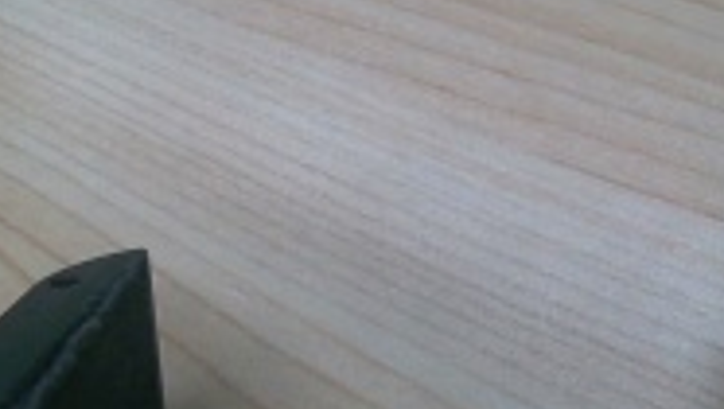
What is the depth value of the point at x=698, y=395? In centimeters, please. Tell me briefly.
The point at x=698, y=395 sits about 10.2 cm away.
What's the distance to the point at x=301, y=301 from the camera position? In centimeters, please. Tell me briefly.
Approximately 11.2 cm.
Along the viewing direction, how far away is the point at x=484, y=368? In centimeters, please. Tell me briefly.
10.6 cm, roughly.
